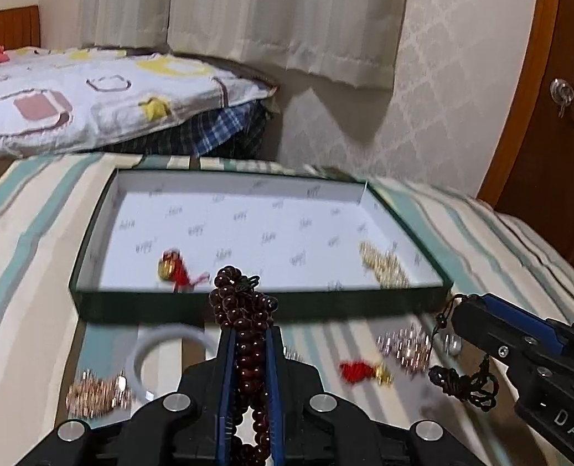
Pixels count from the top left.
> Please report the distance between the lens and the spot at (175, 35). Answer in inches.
43.8 inches.
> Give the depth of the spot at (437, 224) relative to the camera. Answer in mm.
487 millimetres.
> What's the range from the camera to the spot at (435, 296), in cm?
30.1 centimetres.
